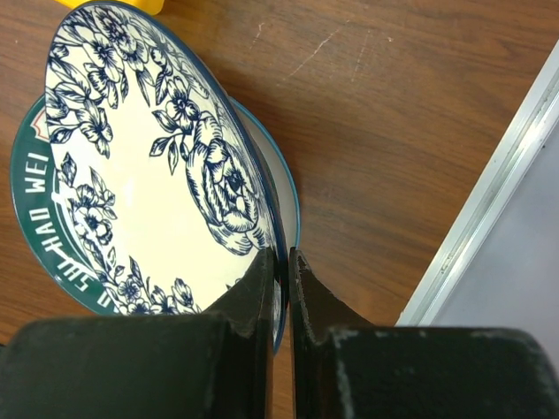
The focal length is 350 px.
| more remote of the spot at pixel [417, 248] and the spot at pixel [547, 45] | the spot at pixel [417, 248] |
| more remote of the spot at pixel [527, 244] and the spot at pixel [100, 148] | the spot at pixel [527, 244] |
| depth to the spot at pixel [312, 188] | 27.2 cm |
